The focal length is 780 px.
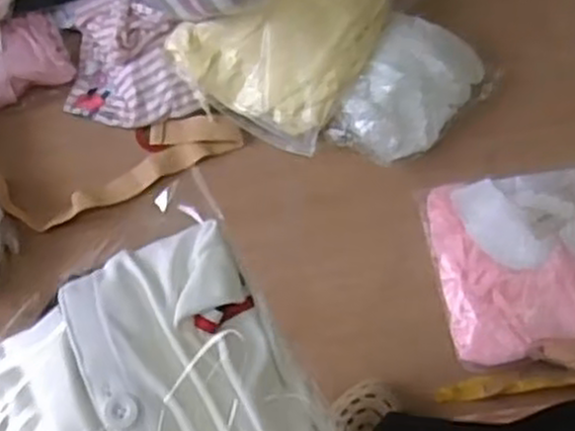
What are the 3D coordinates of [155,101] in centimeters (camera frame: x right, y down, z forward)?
(-18.4, -16.0, 107.6)

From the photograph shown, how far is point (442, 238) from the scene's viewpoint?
1055mm

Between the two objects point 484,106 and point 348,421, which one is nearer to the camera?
point 348,421

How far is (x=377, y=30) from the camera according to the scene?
3.577 ft

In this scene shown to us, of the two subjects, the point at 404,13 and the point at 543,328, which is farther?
the point at 404,13

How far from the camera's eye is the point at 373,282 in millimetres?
1055

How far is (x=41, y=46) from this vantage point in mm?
1077

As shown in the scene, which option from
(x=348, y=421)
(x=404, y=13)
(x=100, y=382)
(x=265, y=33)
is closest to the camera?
(x=100, y=382)

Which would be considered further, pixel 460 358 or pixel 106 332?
pixel 460 358

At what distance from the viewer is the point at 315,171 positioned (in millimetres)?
1077

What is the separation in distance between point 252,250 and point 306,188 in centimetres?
11.3

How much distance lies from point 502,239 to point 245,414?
712mm

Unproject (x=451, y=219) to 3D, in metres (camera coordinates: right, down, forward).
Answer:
(0.211, 0.006, 1.057)

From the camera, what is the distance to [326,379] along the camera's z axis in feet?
3.447

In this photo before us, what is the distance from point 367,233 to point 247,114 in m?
0.229

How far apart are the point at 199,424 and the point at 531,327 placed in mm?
722

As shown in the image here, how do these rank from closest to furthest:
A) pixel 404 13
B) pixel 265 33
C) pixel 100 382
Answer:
pixel 100 382 < pixel 265 33 < pixel 404 13

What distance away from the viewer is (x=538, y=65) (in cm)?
119.7

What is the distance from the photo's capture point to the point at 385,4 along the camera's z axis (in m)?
1.103

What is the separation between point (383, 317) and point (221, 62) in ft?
1.327

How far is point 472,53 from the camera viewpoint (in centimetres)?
116.4

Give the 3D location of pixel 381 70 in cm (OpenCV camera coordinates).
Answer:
(12.4, -19.4, 106.9)

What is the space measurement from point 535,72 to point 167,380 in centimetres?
96.0
